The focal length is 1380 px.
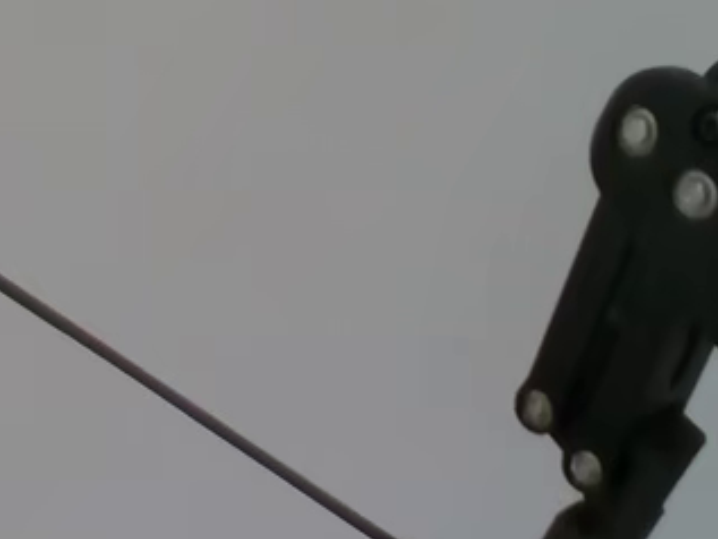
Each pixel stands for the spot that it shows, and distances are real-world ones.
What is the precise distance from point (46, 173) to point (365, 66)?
9.2 cm

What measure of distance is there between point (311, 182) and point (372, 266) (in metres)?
0.030

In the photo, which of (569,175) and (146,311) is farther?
(569,175)

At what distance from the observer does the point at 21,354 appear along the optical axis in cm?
35.5

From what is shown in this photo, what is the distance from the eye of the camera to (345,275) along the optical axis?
38.6 centimetres

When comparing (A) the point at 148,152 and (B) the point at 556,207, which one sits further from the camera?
(B) the point at 556,207

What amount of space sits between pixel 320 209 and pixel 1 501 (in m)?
0.114

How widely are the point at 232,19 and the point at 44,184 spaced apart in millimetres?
67

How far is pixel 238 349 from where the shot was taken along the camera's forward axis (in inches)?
14.76

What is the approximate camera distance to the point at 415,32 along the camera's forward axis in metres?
0.390

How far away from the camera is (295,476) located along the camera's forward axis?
15.01 inches

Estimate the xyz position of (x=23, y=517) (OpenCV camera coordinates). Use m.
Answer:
(-0.086, 0.064, 0.354)

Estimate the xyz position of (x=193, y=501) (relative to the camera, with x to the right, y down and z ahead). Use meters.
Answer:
(-0.045, 0.063, 0.371)

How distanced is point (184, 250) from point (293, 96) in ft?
0.170

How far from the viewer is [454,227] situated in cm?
39.8

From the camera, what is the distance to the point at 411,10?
1.275 feet

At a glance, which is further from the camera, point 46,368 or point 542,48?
point 542,48

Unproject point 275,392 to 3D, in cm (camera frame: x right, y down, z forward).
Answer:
(-2.3, 3.4, 37.9)

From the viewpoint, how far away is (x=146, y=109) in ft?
1.192

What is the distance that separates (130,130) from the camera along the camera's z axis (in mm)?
362

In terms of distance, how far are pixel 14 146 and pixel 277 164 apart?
0.069m
